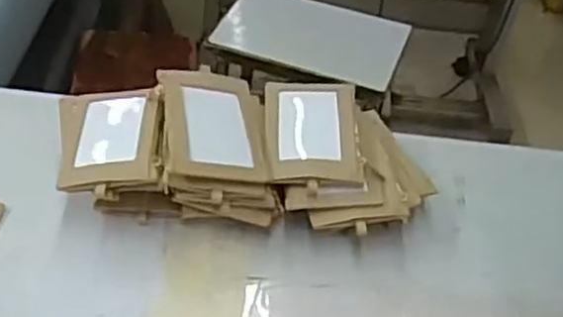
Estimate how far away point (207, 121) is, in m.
0.54
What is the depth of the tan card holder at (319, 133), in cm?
56.3
